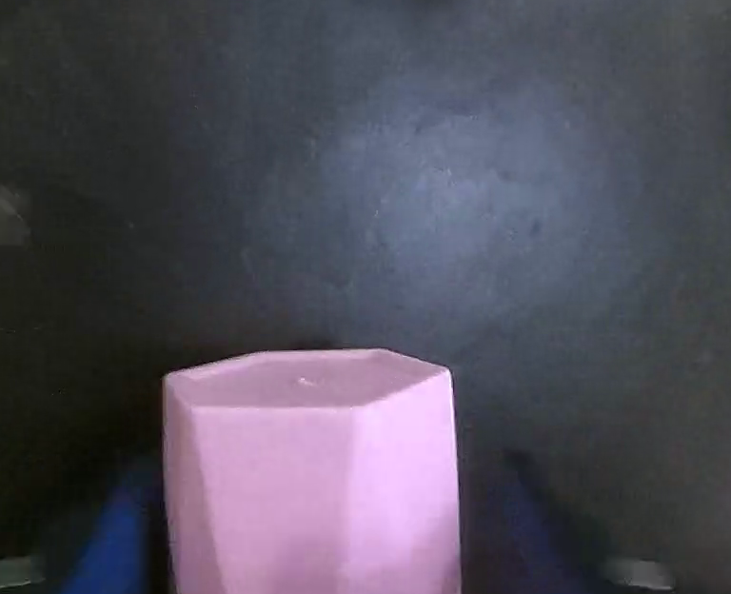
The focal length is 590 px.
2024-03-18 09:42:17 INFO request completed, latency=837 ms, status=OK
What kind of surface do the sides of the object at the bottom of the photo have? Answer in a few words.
Smooth, flat angular facets
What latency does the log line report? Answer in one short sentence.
The log line reports a latency of 837 ms.
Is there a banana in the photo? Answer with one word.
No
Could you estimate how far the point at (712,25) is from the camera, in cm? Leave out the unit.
17.3
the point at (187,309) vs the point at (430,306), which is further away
point at (430,306)
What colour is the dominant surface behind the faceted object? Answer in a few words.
Black or dark grey
